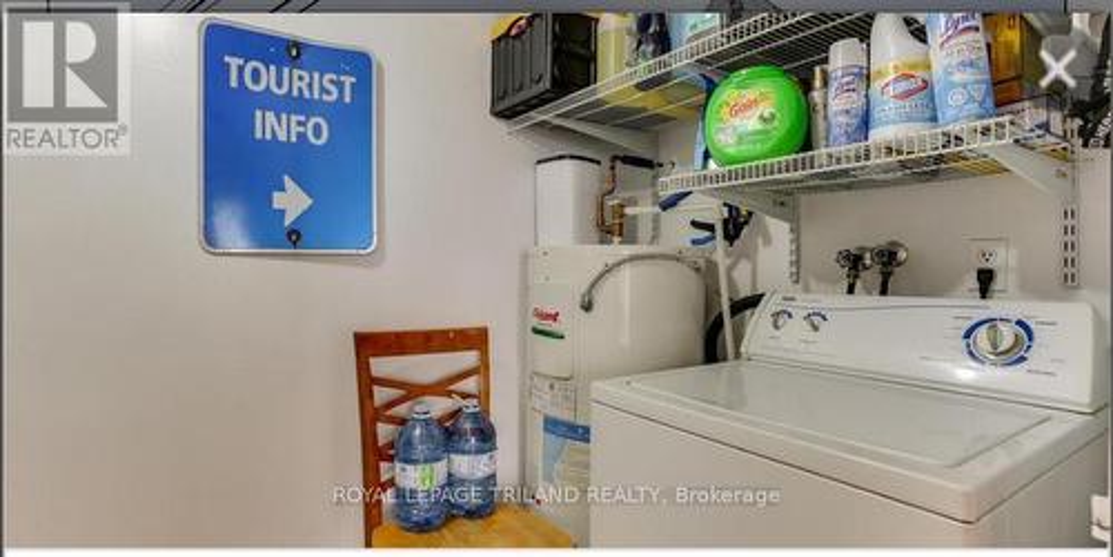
the plastic water bottle @ <419, 473> camera distance (m)	1.7
3D distance between the surface at <399, 455> and the washer lid @ <864, 428> (m)	1.2
the metal pipe @ <624, 261> vs the washer lid closest	washer lid
the surface at <749, 7> depth (from camera) (m)	1.4
